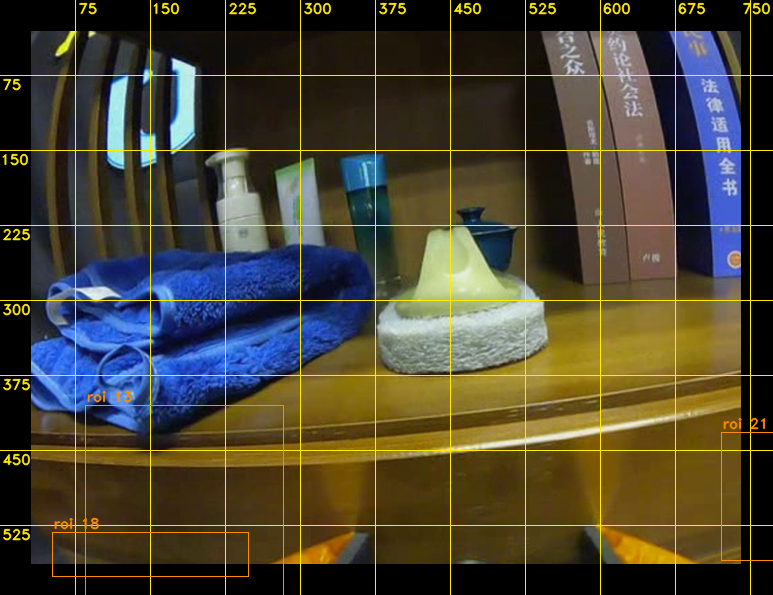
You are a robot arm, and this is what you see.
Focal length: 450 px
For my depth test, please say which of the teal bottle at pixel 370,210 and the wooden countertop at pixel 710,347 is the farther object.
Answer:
It would be the teal bottle.
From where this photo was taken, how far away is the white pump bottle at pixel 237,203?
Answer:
I'd say 39.8 centimetres.
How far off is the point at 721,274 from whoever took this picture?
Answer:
Close to 25.9 centimetres.
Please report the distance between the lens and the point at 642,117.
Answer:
I'd estimate 26.4 centimetres.
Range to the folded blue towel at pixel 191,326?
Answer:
Roughly 18.2 centimetres from the viewpoint.
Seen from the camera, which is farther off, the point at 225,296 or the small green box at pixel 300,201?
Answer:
The small green box at pixel 300,201 is more distant.
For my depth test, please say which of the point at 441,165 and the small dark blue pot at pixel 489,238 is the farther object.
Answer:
The point at 441,165 is the more distant one.
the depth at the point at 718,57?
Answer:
Depth: 22.2 centimetres.
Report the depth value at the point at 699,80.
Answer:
It's about 23.2 centimetres away.
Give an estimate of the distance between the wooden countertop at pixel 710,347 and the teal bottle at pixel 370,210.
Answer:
Close to 29.9 centimetres.
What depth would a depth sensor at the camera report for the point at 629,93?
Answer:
Estimated at 26.2 centimetres.
